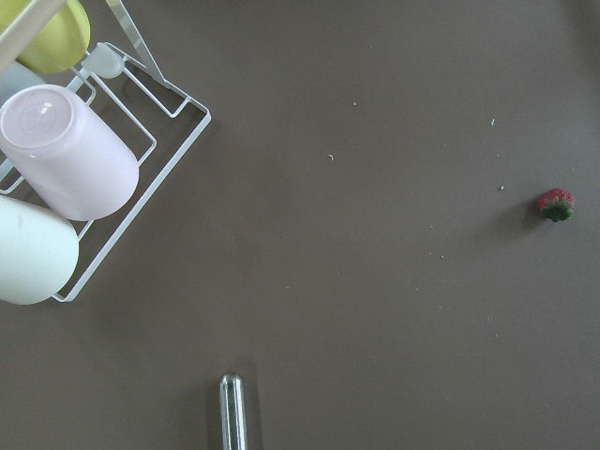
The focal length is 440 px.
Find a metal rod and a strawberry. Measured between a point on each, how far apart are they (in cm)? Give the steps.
Metal rod: pixel (232, 384), depth ≈ 38.8 cm
Strawberry: pixel (555, 205), depth ≈ 41.8 cm
Difference in the image plane ≈ 34.6 cm
Depth difference = 41.8 − 38.8 = 3.0 cm
Distance = √(difference in the image plane² + depth difference²) = √(34.6² + 3.0²) = 34.7 cm
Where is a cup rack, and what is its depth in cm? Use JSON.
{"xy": [148, 66], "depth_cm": 41.2}
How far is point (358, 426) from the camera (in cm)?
40.2
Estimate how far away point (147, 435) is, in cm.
39.2
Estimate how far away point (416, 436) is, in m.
0.403
